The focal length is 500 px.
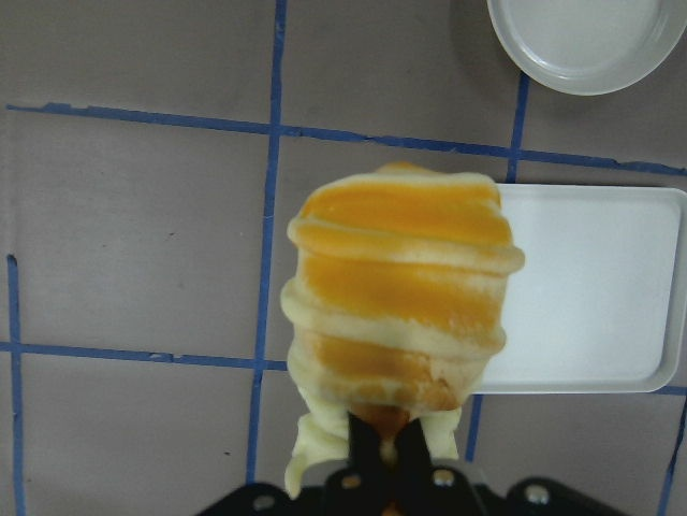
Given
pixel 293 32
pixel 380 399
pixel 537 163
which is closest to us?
pixel 380 399

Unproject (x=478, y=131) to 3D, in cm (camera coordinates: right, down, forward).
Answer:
(13.0, -12.4, 49.1)

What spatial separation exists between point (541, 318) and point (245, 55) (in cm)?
39.7

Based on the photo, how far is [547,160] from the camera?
1.641 ft

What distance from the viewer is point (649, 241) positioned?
1.703 ft

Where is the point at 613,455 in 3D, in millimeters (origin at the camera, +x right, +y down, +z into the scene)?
(303, 223, 563)

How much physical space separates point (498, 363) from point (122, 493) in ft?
1.41

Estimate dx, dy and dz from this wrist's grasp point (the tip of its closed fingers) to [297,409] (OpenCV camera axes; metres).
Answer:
(-0.063, 0.103, 0.371)

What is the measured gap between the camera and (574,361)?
0.54m

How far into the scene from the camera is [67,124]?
46.8cm

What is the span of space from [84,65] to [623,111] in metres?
0.52

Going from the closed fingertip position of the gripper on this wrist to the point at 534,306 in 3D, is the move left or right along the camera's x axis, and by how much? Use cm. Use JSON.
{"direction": "right", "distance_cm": 18.6}

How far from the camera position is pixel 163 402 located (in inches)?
20.57

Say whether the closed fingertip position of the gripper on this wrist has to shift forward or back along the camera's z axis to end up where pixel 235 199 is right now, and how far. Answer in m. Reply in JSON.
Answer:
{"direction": "forward", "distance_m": 0.330}

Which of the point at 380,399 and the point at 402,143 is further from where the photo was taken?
the point at 402,143

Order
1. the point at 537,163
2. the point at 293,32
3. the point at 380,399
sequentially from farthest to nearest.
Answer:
the point at 537,163
the point at 293,32
the point at 380,399

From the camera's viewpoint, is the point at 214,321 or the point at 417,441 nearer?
the point at 417,441

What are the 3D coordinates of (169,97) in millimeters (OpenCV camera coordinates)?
(-166, -151, 470)

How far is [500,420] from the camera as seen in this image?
547 millimetres

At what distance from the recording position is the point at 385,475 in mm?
120

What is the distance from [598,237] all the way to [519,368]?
16.0cm

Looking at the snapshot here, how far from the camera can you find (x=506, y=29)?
461mm

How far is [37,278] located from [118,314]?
0.279ft

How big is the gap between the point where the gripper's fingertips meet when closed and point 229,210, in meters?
0.37

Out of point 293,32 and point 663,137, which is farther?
point 663,137

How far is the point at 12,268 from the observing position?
0.49 m
